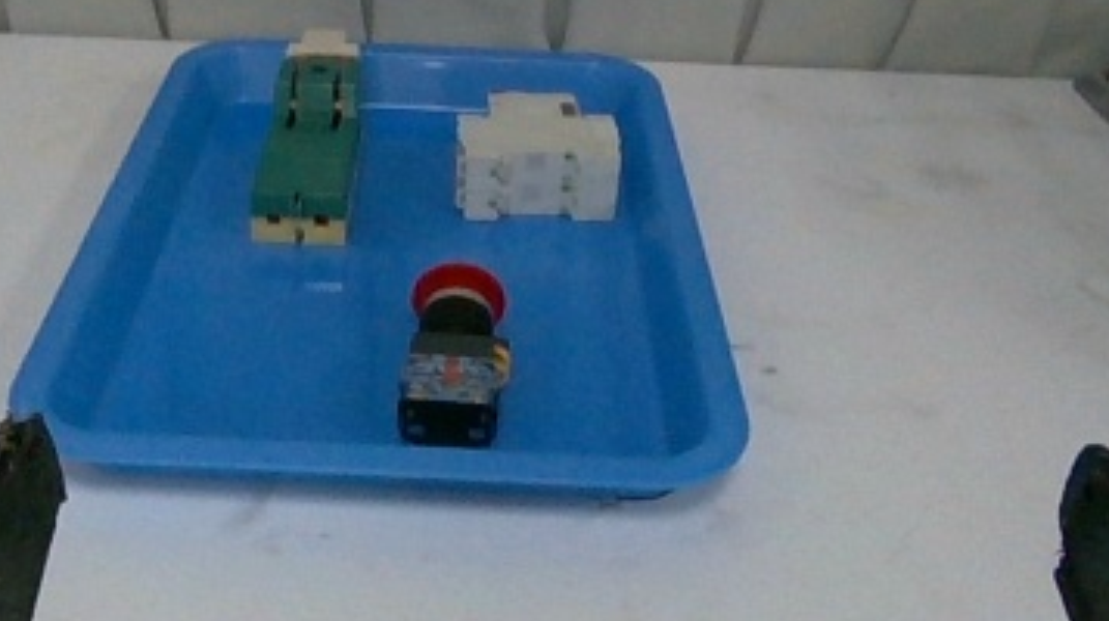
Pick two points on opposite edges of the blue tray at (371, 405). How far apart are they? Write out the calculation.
Actual size ≈ 26.1 cm
Edge pixels: (84, 243), (711, 280)
Apparent size = √((711 − 84)² + (280 − 243)²) = 628 px
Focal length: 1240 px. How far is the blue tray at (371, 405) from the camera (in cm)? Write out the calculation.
Distance = focal length × actual size / apparent size = 1240 × 26.1 / 628 = 51.5 cm
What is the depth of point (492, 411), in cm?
45.2
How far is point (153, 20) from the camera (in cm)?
73.6
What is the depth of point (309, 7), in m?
0.728
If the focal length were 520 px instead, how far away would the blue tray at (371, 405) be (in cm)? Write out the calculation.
Distance = focal length × actual size / apparent size = 520 × 26.1 / 628 = 21.6 cm
